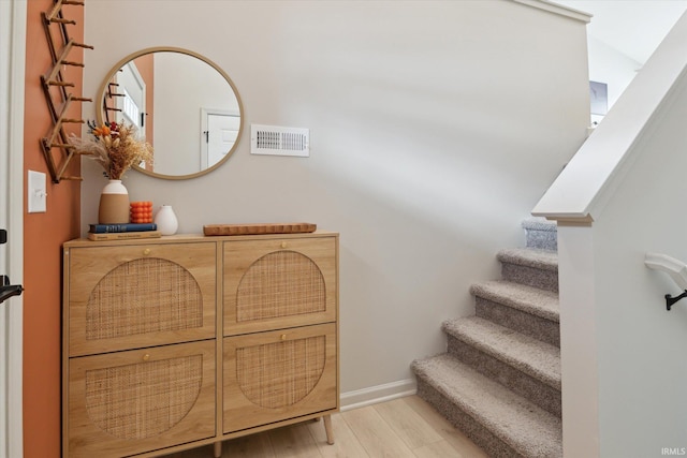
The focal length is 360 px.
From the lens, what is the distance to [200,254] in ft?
4.71

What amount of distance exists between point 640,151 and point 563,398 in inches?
33.0

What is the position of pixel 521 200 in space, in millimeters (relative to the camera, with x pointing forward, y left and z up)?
(2584, -1266, 207)

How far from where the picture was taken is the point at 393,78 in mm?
2145

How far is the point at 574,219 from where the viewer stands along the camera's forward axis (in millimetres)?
1117

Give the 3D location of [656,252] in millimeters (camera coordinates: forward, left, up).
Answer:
(1216, -1050, -79)

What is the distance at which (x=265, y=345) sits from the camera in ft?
5.05

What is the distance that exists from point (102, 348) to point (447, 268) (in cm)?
183

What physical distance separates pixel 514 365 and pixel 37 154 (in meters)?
2.00

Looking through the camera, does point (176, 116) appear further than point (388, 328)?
No

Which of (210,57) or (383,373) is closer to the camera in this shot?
(210,57)

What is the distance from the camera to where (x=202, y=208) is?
1729 millimetres

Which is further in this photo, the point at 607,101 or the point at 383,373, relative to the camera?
the point at 607,101

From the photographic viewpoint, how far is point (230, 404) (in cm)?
147

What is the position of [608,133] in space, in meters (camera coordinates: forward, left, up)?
(1.20, -0.88, 0.32)

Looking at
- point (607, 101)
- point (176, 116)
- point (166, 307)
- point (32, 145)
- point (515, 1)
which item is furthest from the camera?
point (607, 101)

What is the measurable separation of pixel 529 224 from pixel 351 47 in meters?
1.65

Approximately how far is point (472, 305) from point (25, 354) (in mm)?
2211

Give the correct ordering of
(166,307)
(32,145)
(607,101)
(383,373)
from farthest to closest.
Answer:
(607,101)
(383,373)
(166,307)
(32,145)

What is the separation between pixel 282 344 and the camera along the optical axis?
1.57 meters

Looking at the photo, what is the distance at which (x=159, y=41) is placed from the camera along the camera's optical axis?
5.44 feet

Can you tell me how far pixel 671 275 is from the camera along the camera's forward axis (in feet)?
3.76

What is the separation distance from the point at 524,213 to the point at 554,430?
1546 mm
